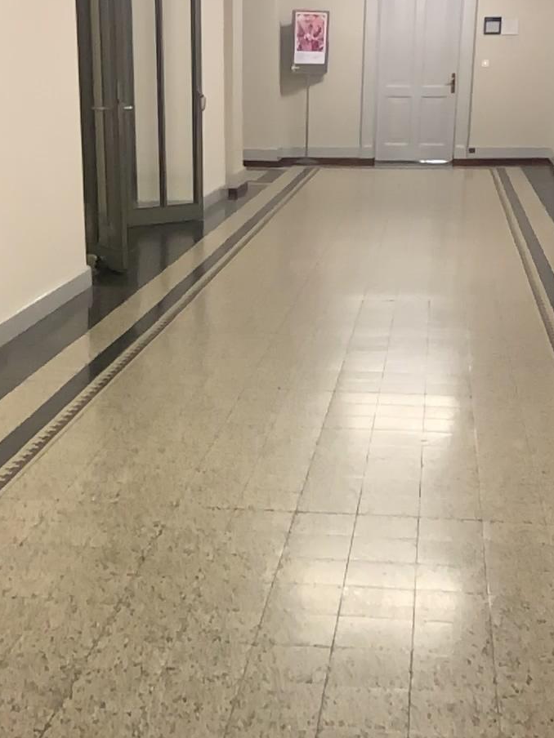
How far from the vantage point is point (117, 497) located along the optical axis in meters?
4.28

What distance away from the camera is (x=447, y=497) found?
14.1ft

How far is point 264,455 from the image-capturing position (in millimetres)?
4718

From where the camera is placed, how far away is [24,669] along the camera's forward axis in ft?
10.1

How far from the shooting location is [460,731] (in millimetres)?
2823

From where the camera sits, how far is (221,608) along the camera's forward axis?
11.3ft

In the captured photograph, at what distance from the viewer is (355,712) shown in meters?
2.90
